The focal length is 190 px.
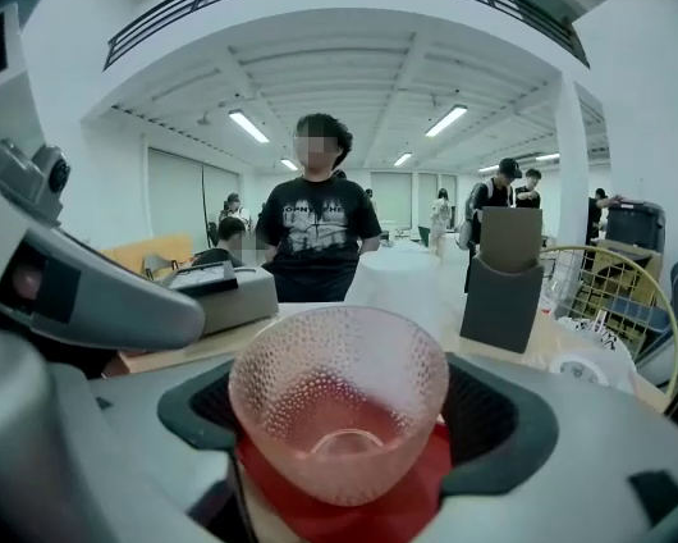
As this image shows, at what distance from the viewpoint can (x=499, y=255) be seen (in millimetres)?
197

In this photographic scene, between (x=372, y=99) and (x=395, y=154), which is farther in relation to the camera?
(x=395, y=154)

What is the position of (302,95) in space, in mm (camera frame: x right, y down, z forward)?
(-526, -2385, 2021)

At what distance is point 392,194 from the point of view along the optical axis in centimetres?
461.5

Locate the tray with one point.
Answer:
(360, 524)

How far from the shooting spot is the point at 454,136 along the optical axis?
313.2cm

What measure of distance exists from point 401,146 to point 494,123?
2.158 metres

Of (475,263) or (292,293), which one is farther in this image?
(292,293)

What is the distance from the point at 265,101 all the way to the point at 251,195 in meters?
3.151

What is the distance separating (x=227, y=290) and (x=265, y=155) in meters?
5.209

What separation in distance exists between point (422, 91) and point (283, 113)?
2122mm

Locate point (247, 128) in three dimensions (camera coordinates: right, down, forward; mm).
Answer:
(-1386, -2085, 2290)

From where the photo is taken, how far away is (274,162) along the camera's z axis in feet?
14.878

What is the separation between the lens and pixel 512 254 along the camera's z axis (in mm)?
185

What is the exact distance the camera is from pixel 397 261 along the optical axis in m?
0.196

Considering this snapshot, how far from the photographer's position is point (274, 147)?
376.7 centimetres

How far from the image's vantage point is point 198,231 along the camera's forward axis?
367.6 centimetres

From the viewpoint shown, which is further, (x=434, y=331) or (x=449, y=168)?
(x=449, y=168)

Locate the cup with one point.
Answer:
[340, 402]
